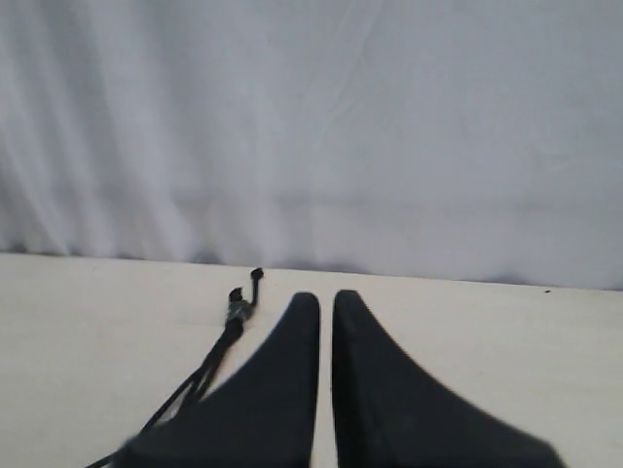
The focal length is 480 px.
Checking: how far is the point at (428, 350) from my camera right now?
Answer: Roughly 54.7 cm from the viewpoint.
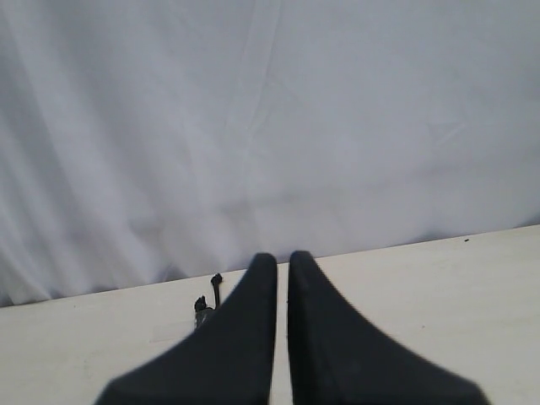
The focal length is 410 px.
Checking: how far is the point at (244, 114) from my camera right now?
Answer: Roughly 57.9 cm from the viewpoint.
